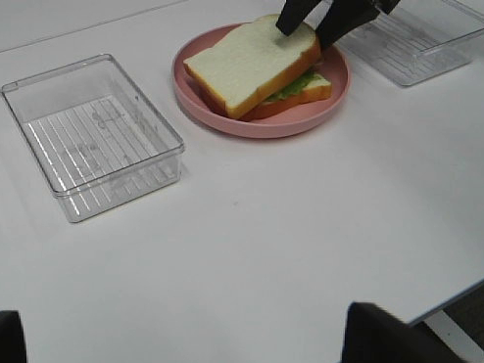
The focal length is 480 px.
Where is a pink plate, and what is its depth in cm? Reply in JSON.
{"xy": [297, 119], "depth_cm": 54.9}
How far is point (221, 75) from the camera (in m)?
0.53
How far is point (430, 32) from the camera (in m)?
0.63
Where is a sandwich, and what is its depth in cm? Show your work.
Location: (256, 73)
Opposite edges: (199, 87), (319, 49)
Span in the image = sqrt((319 - 199)^2 + (87 - 49)^2) = 126 px
True span: about 14.6 cm
Depth = focal length * true span / span in the image = 480 * 14.6 / 126 = 55.6 cm
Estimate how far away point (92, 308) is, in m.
0.40
